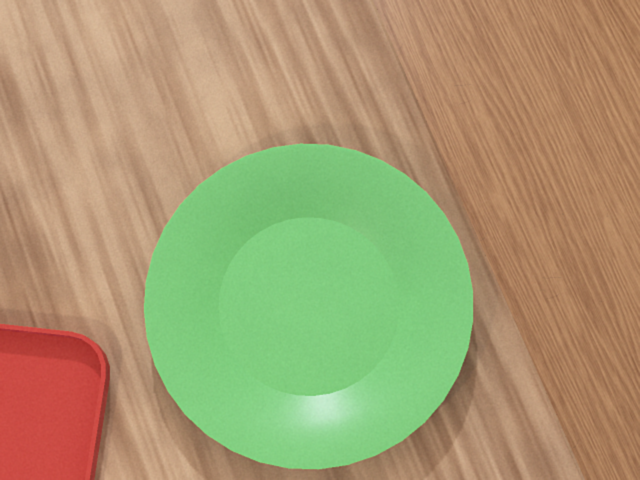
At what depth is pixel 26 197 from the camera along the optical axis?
0.523 metres

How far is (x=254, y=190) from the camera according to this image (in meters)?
0.513

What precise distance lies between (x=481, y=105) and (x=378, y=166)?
3.341 ft

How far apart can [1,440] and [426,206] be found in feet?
0.790

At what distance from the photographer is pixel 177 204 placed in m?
0.523

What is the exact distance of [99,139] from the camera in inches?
20.90

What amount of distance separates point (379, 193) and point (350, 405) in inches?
4.26

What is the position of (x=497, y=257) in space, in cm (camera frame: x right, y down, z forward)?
(25.6, 2.5, 144.2)

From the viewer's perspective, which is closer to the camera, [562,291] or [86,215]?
[86,215]

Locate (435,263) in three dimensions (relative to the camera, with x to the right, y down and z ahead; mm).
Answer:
(58, 12, 504)

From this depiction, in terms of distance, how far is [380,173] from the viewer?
1.678ft

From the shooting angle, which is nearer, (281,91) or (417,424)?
(417,424)

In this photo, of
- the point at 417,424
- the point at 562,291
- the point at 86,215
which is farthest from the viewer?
the point at 562,291

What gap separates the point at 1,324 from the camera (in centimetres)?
49.6

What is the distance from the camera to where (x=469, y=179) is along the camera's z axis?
4.815ft

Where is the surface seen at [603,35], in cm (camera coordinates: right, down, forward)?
(43.2, -31.1, 152.2)

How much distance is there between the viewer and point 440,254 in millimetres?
504

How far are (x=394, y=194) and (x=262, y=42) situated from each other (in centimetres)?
11.4

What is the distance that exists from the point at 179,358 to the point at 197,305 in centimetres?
2.9

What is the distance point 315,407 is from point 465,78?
42.66 inches

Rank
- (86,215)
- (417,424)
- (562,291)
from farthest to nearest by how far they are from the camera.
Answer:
1. (562,291)
2. (86,215)
3. (417,424)

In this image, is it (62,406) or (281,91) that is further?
(281,91)

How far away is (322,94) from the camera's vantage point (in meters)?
0.538
